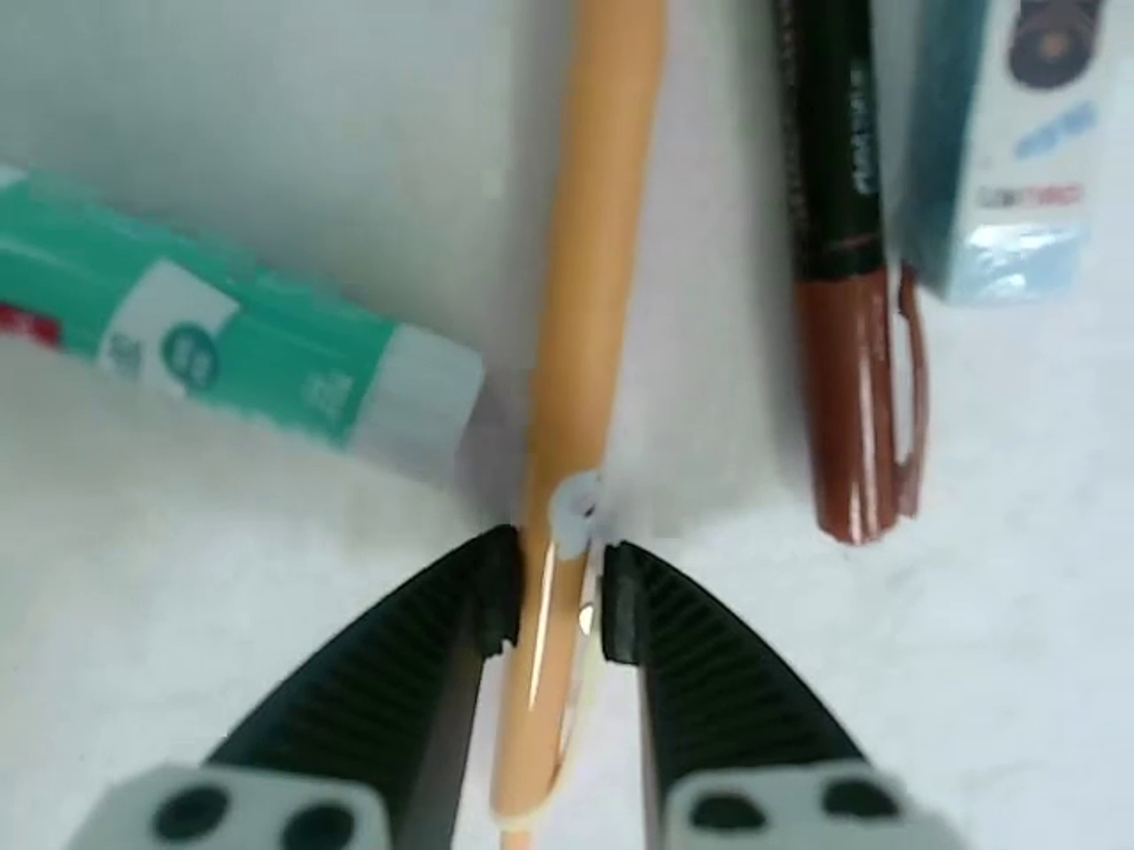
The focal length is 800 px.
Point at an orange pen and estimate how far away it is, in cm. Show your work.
Position in the image: (594, 266)
Edge pixels: (531, 418), (607, 427)
Span in the image = √((607 − 531)² + (427 − 418)²) = 77 px
Physical span ≈ 1.2 cm
Depth = focal length × physical span ÷ span in the image = 800 × 1.2 ÷ 77 = 12.5 cm
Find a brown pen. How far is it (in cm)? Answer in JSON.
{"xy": [842, 266], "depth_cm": 12.0}
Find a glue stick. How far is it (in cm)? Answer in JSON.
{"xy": [231, 337], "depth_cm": 10.7}
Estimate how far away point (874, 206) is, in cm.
11.8
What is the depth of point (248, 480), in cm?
13.5
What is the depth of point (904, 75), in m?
0.121
